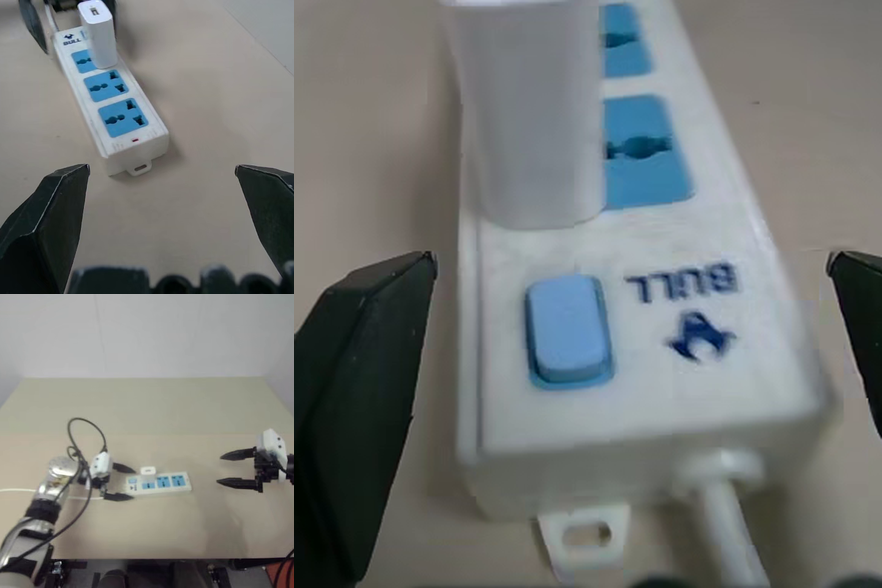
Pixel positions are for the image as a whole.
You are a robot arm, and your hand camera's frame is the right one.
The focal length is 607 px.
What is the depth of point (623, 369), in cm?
8.7
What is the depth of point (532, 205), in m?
0.10
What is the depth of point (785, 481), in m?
0.10
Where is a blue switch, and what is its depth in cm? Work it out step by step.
Position in the image: (564, 329)
Edges: (558, 275), (574, 386)
Apparent size = sqrt((574 - 558)^2 + (386 - 275)^2) = 112 px
Real size: about 1.7 cm
Distance = focal length * real size / apparent size = 607 * 1.7 / 112 = 9.2 cm
